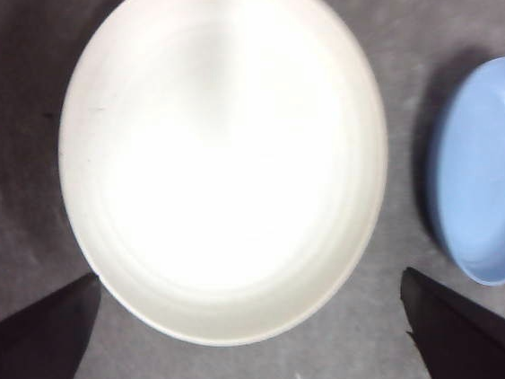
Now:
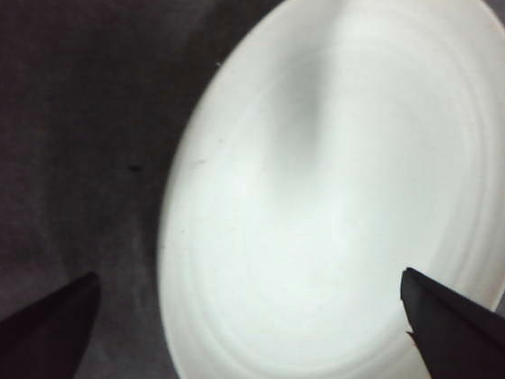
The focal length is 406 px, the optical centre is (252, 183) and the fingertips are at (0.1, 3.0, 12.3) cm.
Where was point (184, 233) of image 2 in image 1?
[91, 163]
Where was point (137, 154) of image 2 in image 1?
[50, 104]
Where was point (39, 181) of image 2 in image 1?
out of view
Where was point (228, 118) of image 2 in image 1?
[118, 77]
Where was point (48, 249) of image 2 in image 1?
out of view
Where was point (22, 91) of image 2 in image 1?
out of view
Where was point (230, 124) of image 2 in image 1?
[123, 83]
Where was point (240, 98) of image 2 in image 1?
[128, 62]
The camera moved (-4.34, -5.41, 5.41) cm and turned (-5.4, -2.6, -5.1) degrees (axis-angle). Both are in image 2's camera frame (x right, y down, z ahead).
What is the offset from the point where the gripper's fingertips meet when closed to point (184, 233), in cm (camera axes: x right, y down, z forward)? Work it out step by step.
Same point in image 1: (91, 163)
Lens distortion: small
Without the rotation = (91, 163) rotated by (5.4, 2.6, 5.1) degrees = (114, 112)
Shift in y = 112 - 233 = -121 px
Pixels from centre = 112 - 183 = -71 px
Depth = (focal length * move down - pixels from centre * move ahead) / shift = (406 * (-5.41) - (-71) * 5.41) / (-121) = (-2196.46 - (-384.11)) / (-121) = -1812.35 / (-121) = 15.0 cm
Right of the camera = (x - centre x) * depth / focal length = (184 - 252) * 15.0 / 406 = -2.5 cm
Down from the camera = (y - centre y) * depth / focal length = (233 - 183) * 15.0 / 406 = 1.8 cm
From the fingertips = (right, down, depth) - fingertips = (-2.5, 1.8, 15.0) - (0.1, 3.0, 12.3) = (-2.6, -1.2, 2.7) cm
Between the fingers? no
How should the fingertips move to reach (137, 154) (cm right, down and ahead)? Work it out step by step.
Same point in image 1: (50, 104)
Lens distortion: small
Without the rotation = (50, 104) rotated by (5.4, 2.6, 5.1) degrees = (77, 48)
Shift in y = 48 - 154 = -106 px
Pixels from centre = 48 - 183 = -135 px
Depth = (focal length * move down - pixels from centre * move ahead) / shift = (406 * (-5.41) - (-135) * 5.41) / (-106) = (-2196.46 - (-730.35)) / (-106) = -1466.11 / (-106) = 13.8 cm
Right of the camera = (x - centre x) * depth / focal length = (137 - 252) * 13.8 / 406 = -3.9 cm
Down from the camera = (y - centre y) * depth / focal length = (154 - 183) * 13.8 / 406 = -1.0 cm
From the fingertips = (right, down, depth) - fingertips = (-3.9, -1.0, 13.8) - (0.1, 3.0, 12.3) = (-4.0, -4.0, 1.5) cm
Between the fingers? no
